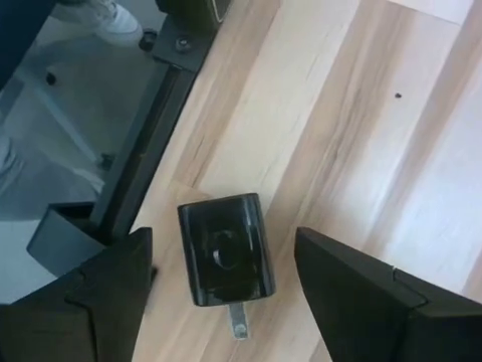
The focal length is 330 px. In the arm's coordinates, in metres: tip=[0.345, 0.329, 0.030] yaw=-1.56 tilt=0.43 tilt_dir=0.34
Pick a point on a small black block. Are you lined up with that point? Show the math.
Small black block: at (223, 249)
Where the gripper would land: (226, 236)
Offset right in the image: about -0.001 m
Offset up in the image: about -0.005 m
Image right, in the arm's axes = (cos(yaw), sin(yaw)) = (cos(-1.56), sin(-1.56)) = (0.011, -1.000)
Image up, in the arm's axes = (-sin(yaw), cos(yaw)) = (1.000, 0.011)
Move = offset right * image right + offset up * image up = -0.001 * (0.011, -1.000) + (-0.005) * (1.000, 0.011) = (-0.005, 0.001) m
Goal = tip + move = (0.345, 0.329) + (-0.005, 0.001) = (0.340, 0.330) m
Length of the move = sqrt((-0.005)^2 + 0.001^2) = 0.005 m
Lined up (within 0.02 m)? 0.005 < 0.02, so yes
